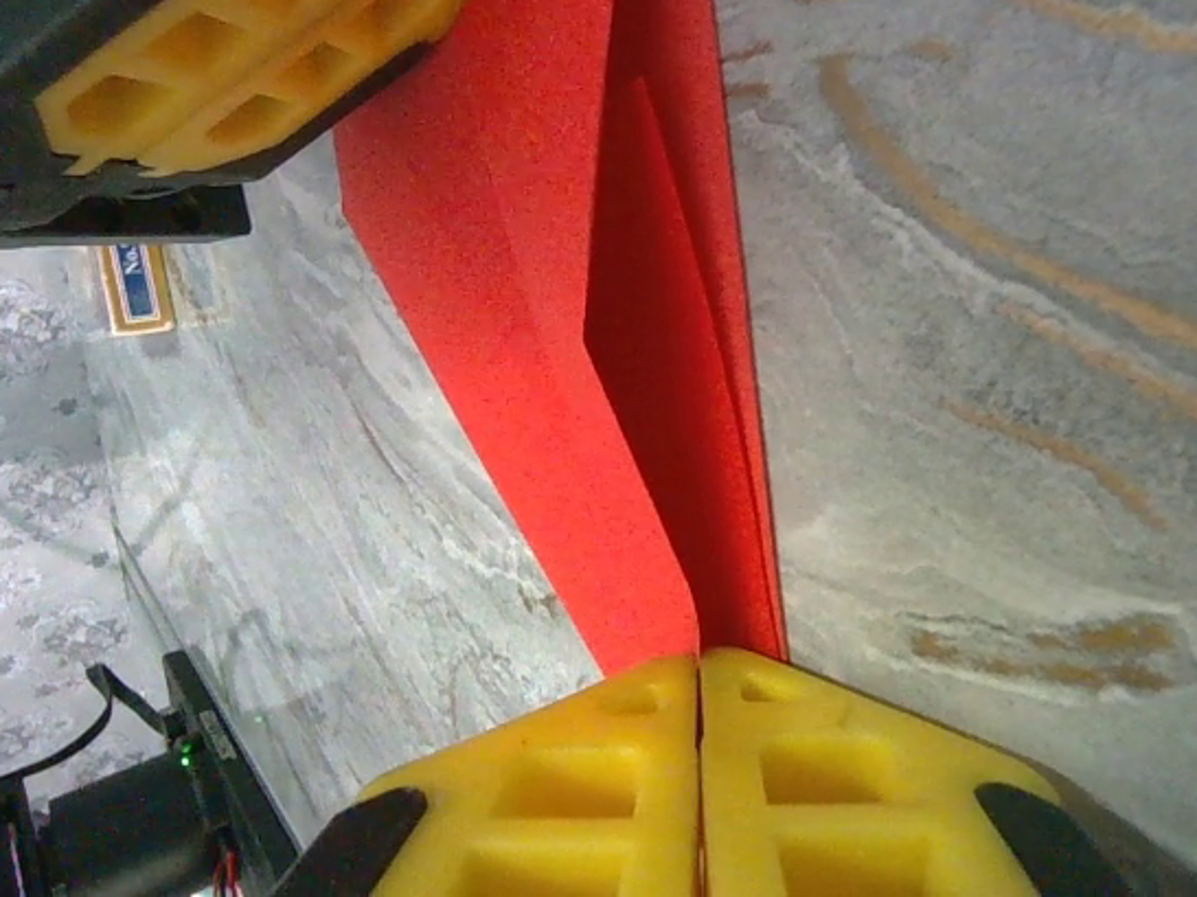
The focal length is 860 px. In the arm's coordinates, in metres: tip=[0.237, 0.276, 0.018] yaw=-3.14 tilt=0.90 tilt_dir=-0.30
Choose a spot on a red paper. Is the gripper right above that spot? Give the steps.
Red paper: pixel (542, 216)
Spot straight below the gripper: (735, 679)
Error right in the image ≈ -0.029 m
Error up in the image ≈ 0.052 m
Image right, in the arm's axes = (cos(yaw), sin(yaw)) = (cos(-3.14), sin(-3.14)) = (-1.000, -0.002)
Image up, in the arm's axes = (-sin(yaw), cos(yaw)) = (0.002, -1.000)
Move = error right × image right + error up × image up = -0.029 × (-1.000, -0.002) + 0.052 × (0.002, -1.000) = (0.029, -0.052) m
Target = tip + move = (0.237, 0.276) + (0.029, -0.052) = (0.266, 0.224) m
Length of the move = √(0.029² + (-0.052)²) = 0.060 m
Lined up (within 0.02 m)? 0.060 ≥ 0.02, so no
